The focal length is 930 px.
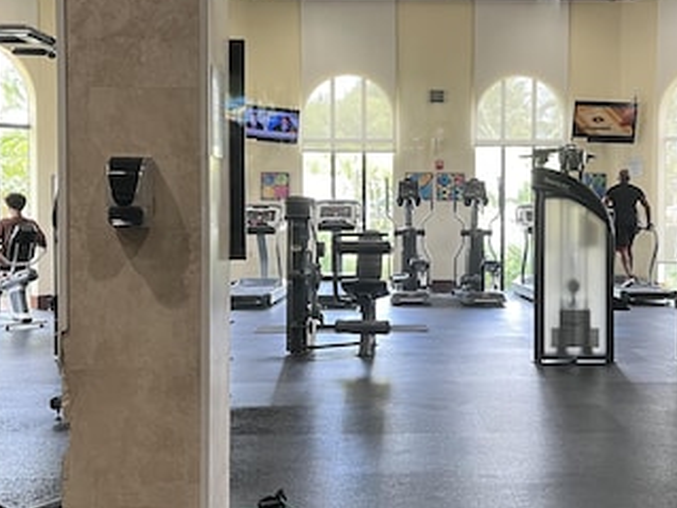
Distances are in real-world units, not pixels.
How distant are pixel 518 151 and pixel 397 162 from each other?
2075mm

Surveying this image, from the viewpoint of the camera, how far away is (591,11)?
15.3 m

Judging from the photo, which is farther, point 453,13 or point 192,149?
point 453,13

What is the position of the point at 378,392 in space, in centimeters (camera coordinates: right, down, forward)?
(30, 99, 668)

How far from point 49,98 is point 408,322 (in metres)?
6.00

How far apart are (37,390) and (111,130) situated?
4.50 m

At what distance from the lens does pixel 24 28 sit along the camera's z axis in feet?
11.9

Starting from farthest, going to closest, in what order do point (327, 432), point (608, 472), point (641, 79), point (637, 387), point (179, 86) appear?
point (641, 79) > point (637, 387) > point (327, 432) > point (608, 472) > point (179, 86)

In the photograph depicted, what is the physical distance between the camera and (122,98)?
9.71ft

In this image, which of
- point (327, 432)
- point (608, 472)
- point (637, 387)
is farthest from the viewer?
point (637, 387)

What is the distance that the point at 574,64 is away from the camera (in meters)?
15.3

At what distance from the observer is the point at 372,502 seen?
4197mm

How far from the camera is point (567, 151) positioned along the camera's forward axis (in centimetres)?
845

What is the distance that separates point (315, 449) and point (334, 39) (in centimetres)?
1128

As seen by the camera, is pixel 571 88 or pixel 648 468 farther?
pixel 571 88

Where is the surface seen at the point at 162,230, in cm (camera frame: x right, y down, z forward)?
(-55, -7, 297)

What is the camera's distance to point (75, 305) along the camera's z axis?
2.99 meters

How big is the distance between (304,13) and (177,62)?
12.9 metres

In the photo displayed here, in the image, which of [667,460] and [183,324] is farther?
[667,460]

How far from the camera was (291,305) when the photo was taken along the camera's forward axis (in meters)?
8.46

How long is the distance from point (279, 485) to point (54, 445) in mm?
1553

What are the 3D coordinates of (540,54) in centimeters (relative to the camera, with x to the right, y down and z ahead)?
(338, -334, 1527)

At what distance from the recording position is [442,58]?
15364 millimetres
